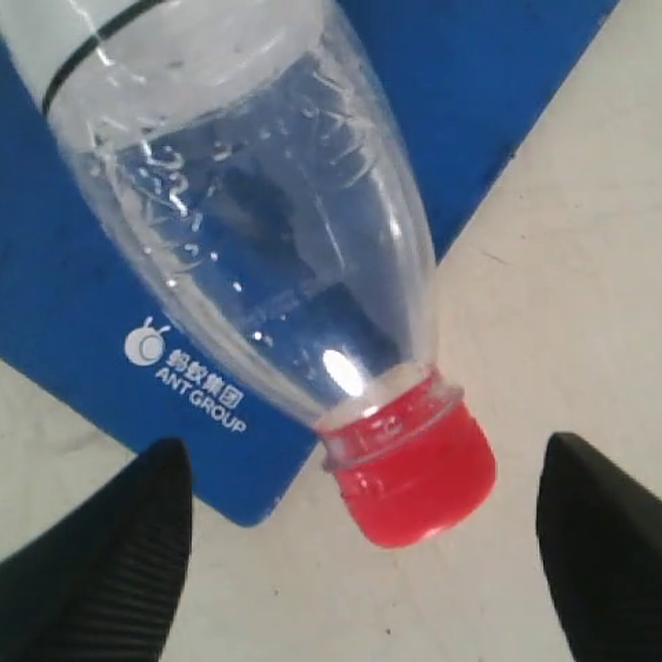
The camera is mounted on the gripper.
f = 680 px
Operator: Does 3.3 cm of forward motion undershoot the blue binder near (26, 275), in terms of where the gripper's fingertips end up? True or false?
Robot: true
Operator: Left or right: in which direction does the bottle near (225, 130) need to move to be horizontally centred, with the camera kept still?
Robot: right
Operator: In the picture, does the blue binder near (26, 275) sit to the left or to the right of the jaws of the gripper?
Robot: left
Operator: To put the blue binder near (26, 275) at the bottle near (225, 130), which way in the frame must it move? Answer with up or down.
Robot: up
